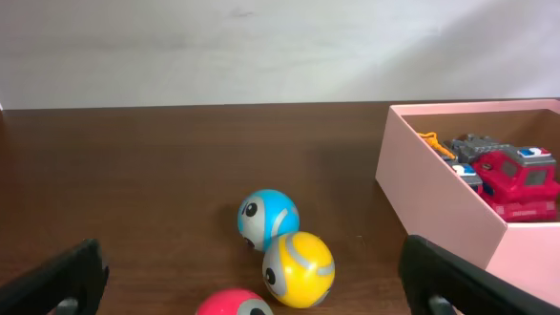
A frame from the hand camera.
(1) Imagine showing someone this image flipped left-to-right; which object would they see farther right, the yellow ball at pixel 298,261 or the red toy truck at pixel 516,170?
Solution: the yellow ball
(2) If a spotlight sweeping sideways lit the red toy truck at pixel 516,170 first and then the red ball at pixel 232,301, which way was it moving, left or right?
Solution: left
(3) After rotating the image 180 degrees, would the red ball at pixel 232,301 be shown lower than the red toy truck at pixel 516,170?
Solution: no
